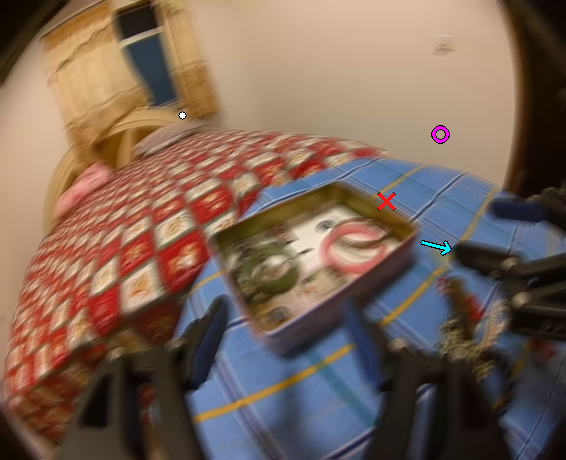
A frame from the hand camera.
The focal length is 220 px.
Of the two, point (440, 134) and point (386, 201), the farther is point (440, 134).
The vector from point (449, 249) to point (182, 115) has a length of 2.242 m.
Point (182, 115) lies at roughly 1.656 m from the camera.
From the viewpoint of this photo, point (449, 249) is 0.224 m away.
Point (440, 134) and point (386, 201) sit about 1.096 m from each other.
